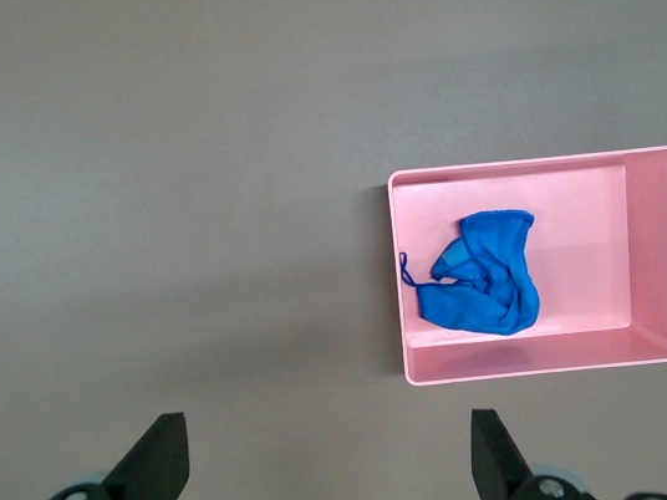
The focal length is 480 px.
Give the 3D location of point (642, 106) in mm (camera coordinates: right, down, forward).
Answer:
(392, -183, 583)

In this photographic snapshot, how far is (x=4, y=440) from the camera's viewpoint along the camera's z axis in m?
0.69

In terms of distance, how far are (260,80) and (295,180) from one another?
0.439 feet

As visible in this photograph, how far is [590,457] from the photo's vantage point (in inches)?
25.24

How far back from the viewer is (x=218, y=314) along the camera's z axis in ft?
2.14

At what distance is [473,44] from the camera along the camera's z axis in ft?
1.93

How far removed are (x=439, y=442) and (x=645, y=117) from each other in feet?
1.65

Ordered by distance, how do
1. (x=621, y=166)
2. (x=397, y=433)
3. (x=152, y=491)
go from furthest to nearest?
(x=397, y=433) > (x=621, y=166) > (x=152, y=491)

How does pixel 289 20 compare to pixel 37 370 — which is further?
pixel 37 370

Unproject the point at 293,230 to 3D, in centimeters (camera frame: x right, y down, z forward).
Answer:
(-5.2, -2.5, 63.2)

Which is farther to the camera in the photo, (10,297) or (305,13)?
(10,297)

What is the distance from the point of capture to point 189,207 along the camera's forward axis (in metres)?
0.64

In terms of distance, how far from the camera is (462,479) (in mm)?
657

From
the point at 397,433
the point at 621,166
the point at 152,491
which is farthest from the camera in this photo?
the point at 397,433

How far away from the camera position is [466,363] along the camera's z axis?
1.895ft

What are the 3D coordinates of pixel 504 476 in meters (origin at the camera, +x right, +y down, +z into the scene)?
(0.041, 0.054, 0.113)

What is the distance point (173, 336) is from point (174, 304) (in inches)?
1.75

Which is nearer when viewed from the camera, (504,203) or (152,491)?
(152,491)

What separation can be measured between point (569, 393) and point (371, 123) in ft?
1.47

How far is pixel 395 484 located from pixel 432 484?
0.05 meters

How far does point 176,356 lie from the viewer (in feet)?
2.17

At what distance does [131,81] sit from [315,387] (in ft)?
1.53

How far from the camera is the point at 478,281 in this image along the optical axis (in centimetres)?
60.7
